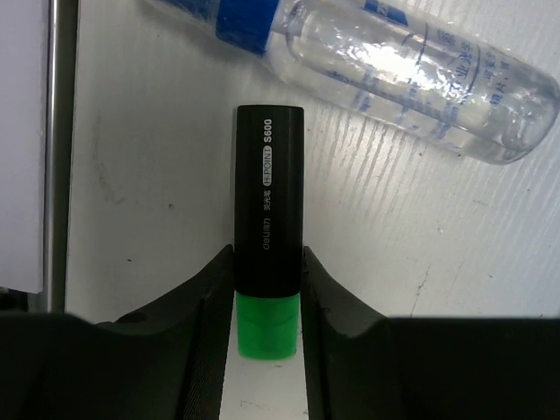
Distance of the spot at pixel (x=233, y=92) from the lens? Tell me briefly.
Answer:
5.1 inches or so.
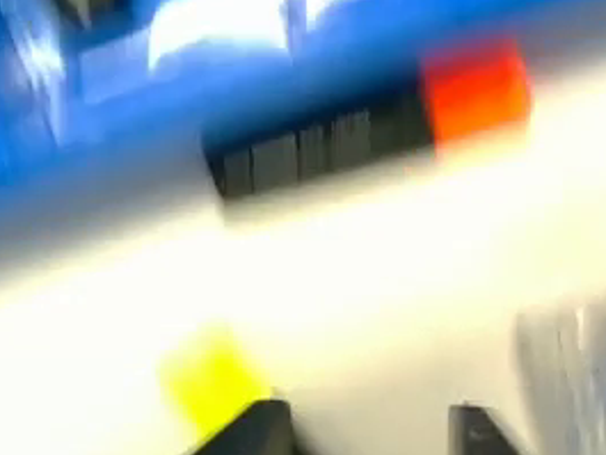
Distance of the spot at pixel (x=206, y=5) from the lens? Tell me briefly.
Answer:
11.5 inches or so.
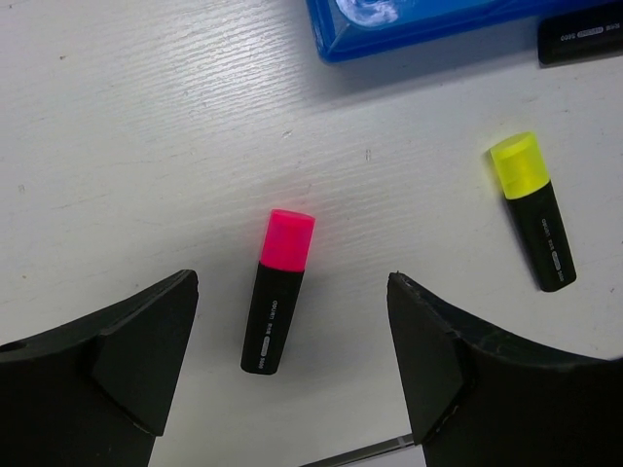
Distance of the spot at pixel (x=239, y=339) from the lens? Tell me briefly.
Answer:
9.7 inches or so.
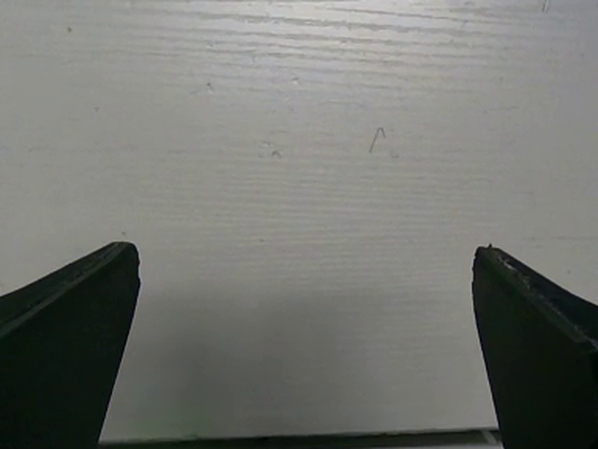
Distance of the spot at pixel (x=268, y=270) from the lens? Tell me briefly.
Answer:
11.3 inches or so.
